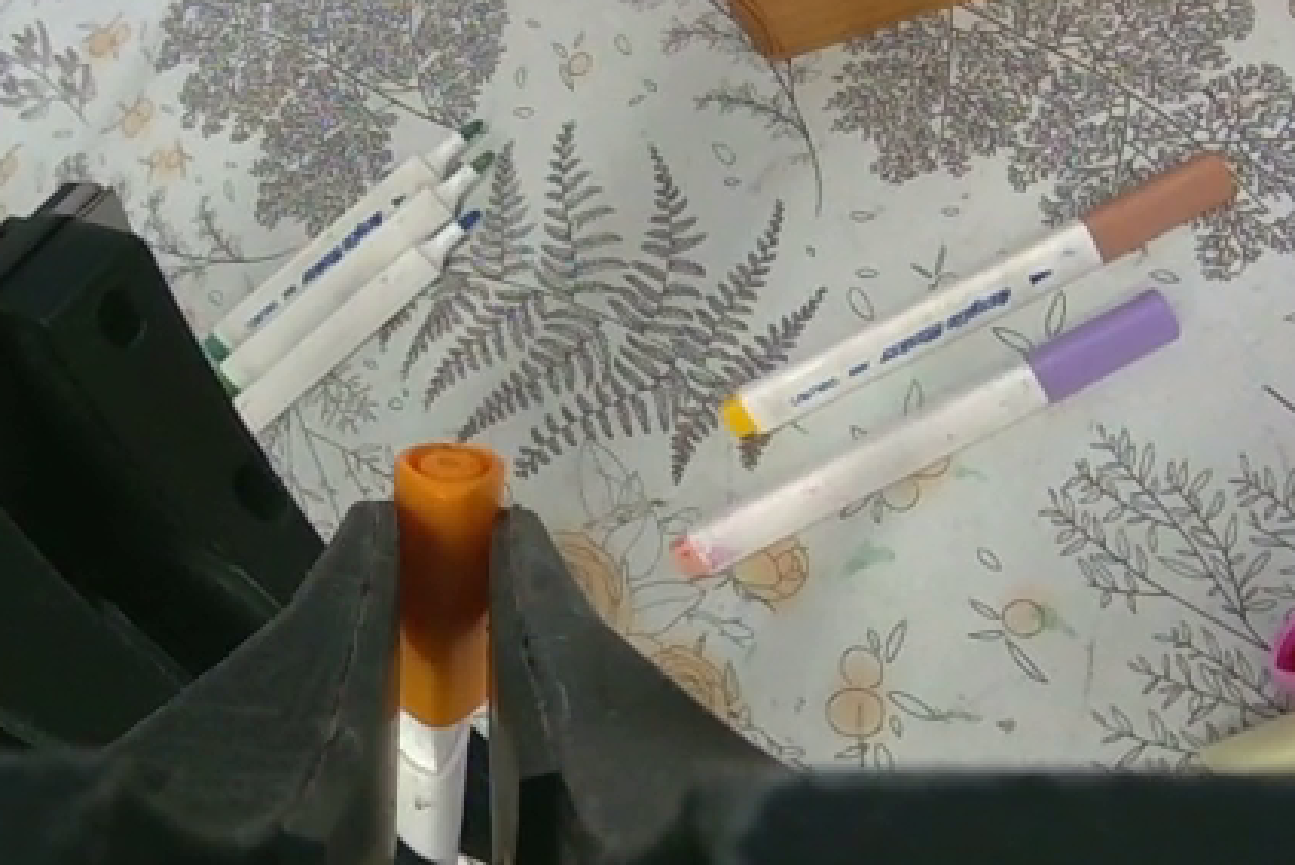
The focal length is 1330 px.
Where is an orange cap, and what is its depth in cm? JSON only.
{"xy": [444, 542], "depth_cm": 14.1}
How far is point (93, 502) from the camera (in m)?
0.188
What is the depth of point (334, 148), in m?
0.431
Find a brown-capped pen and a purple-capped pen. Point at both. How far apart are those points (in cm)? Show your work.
Brown-capped pen: at (981, 301), depth ≈ 30.1 cm
Purple-capped pen: at (954, 420), depth ≈ 29.5 cm
Gap in the image plane ≈ 2.8 cm
Depth gap = 30.1 - 29.5 = 0.6 cm
Total distance = sqrt(gap in the image plane^2 + depth gap^2) = sqrt(2.8^2 + 0.6^2) = 2.9 cm
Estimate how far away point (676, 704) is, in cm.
9.0
